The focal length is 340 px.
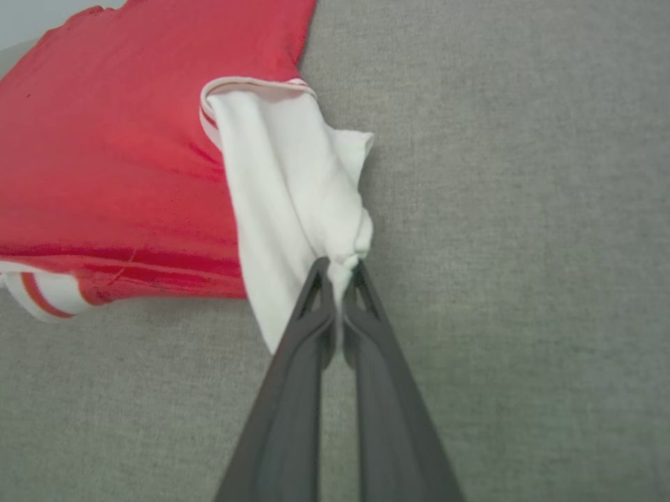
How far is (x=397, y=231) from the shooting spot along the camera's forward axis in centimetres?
15.4

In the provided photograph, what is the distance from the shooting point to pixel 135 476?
14.5 cm

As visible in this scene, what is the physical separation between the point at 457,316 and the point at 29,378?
8.54 inches

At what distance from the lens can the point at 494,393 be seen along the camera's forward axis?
125 millimetres

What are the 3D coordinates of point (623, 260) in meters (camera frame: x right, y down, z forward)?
(0.113, 0.004, 0.131)

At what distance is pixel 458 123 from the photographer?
0.169 meters

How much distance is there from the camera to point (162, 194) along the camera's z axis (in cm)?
19.0

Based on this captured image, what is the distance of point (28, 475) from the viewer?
0.519 ft

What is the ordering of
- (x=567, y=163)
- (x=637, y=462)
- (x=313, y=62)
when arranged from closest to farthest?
(x=637, y=462), (x=567, y=163), (x=313, y=62)

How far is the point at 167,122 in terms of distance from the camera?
21.5 cm

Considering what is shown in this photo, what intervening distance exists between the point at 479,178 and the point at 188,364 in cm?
15.8

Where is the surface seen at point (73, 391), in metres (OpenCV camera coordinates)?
(-0.129, 0.070, 0.164)

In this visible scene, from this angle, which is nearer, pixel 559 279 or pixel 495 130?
pixel 559 279

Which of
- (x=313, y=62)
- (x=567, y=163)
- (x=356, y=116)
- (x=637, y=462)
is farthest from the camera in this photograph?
(x=313, y=62)

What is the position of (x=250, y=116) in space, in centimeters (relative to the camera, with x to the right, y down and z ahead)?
(-3.8, -6.1, 15.3)

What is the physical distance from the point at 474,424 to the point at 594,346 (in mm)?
53

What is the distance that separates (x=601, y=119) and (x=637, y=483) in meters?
0.149

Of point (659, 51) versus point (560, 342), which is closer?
point (560, 342)

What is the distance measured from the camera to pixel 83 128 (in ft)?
0.773

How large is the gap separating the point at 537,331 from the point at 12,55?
0.575 meters

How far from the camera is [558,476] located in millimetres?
113

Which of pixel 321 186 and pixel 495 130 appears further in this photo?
pixel 495 130

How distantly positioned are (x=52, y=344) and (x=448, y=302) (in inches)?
7.92
